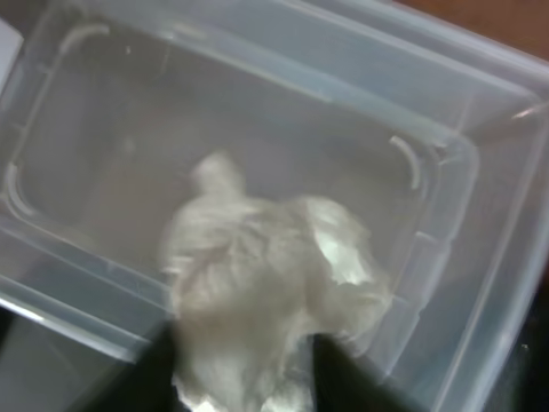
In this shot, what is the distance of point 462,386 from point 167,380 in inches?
5.64

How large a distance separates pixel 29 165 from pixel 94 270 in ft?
0.306

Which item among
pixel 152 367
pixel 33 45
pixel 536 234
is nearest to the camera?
pixel 152 367

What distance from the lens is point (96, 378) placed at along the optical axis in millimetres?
253

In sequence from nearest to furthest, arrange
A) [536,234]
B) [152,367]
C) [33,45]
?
1. [152,367]
2. [536,234]
3. [33,45]

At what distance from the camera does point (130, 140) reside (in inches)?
10.44

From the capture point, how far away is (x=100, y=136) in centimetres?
26.5

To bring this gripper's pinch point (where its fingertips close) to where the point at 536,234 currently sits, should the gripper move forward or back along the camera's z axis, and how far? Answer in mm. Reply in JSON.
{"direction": "forward", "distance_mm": 67}

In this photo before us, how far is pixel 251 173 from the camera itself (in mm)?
266

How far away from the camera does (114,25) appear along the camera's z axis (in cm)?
26.9

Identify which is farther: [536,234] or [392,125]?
[392,125]

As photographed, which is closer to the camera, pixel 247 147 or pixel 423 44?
pixel 423 44

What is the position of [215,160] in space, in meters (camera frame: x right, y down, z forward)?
(-0.042, -0.032, 0.263)

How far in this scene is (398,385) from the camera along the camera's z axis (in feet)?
0.817

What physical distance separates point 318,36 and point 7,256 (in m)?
0.261

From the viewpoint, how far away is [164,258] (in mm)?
260

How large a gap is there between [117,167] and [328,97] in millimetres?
162

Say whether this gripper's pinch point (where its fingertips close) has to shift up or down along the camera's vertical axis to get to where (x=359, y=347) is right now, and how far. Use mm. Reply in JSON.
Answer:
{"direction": "down", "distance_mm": 63}

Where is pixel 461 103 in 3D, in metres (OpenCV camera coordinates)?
(0.102, -0.056, 0.211)

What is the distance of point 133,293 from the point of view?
258mm

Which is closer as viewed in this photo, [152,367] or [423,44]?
[152,367]

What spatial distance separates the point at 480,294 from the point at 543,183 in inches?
2.15

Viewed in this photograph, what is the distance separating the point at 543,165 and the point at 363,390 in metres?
0.156

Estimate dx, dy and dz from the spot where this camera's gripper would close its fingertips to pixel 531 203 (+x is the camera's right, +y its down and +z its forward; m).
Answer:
(0.118, -0.035, 0.073)

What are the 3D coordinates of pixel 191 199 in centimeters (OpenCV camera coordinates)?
(-6.0, -0.4, 26.3)

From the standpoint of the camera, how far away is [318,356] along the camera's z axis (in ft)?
0.239

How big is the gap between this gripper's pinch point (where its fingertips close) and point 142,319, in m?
0.190
